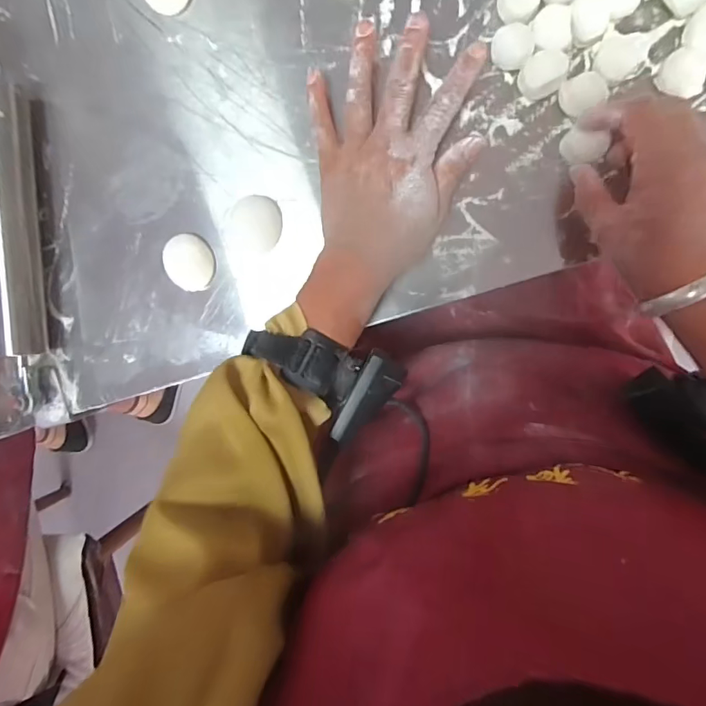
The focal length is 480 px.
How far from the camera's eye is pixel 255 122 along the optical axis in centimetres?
36.0

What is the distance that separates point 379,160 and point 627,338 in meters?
0.260

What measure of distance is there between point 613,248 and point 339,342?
18.0 centimetres

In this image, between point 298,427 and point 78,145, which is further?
point 78,145

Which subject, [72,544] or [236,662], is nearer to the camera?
[236,662]

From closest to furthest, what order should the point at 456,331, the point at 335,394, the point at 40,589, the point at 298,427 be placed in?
the point at 298,427 → the point at 335,394 → the point at 456,331 → the point at 40,589

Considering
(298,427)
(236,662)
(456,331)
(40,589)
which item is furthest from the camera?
(40,589)

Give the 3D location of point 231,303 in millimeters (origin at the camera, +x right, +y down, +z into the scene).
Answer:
(-97, -40, 381)

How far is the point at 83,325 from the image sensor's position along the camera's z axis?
40.9cm

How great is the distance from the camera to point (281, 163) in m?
0.364

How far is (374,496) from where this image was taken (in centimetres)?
34.4

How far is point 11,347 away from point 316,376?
0.840ft

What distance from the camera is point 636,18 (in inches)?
12.70

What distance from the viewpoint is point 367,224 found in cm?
31.3

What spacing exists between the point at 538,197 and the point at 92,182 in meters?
0.346

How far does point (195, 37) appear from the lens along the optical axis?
357 millimetres

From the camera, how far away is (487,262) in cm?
35.2

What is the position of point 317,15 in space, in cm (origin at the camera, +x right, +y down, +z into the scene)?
(-2.6, -24.4, 34.7)

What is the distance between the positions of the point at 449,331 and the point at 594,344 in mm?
127

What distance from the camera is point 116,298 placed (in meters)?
0.394

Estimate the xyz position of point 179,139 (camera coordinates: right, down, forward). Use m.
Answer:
(-0.133, -0.163, 0.367)

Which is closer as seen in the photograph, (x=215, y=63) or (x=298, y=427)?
(x=298, y=427)

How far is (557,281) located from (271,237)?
10.08 inches
